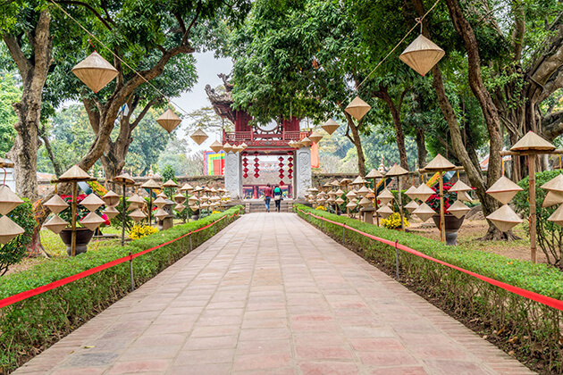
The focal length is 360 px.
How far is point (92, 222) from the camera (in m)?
5.67
